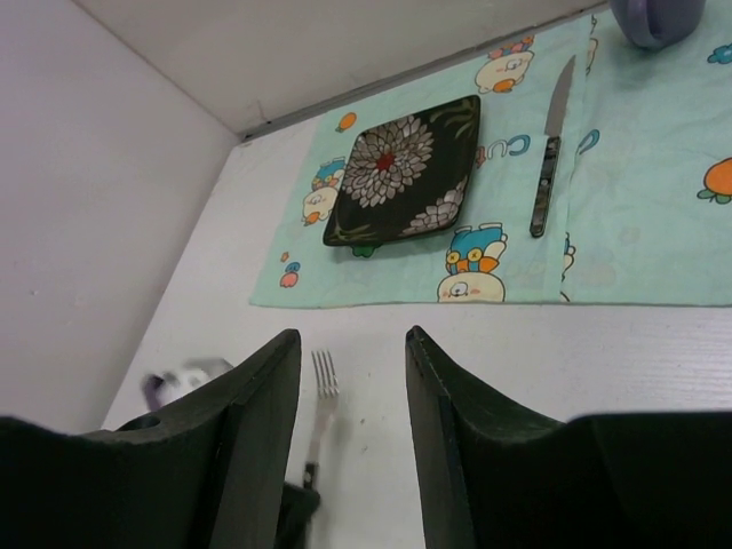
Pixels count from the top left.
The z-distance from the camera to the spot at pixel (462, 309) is 431 mm.
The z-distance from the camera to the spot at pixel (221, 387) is 95 mm.
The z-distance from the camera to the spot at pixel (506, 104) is 520 mm.
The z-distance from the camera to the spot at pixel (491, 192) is 474 mm.
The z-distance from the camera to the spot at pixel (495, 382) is 378 mm.
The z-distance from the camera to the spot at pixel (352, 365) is 480 mm.
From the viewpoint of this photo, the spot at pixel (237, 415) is 79 mm away.
